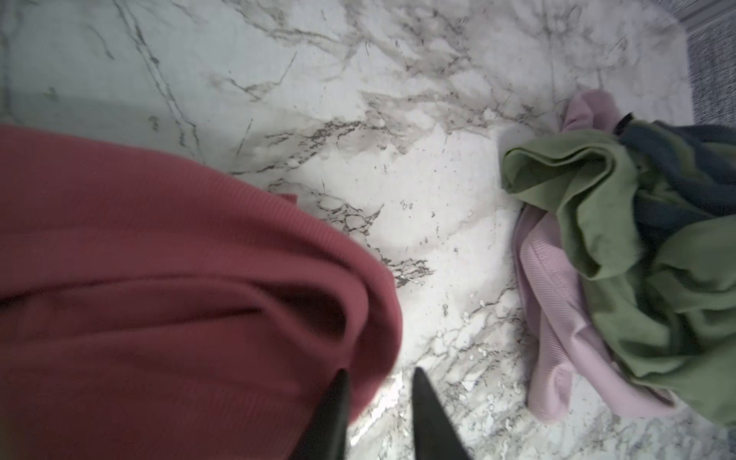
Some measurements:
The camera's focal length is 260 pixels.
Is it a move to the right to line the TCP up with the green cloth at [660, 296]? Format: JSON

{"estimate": true}

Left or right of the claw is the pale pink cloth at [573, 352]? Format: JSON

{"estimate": "right"}

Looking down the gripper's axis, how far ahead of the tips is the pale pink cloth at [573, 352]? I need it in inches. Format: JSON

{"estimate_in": 2.5}

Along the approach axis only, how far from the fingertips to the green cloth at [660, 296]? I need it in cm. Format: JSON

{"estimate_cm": 7.9}

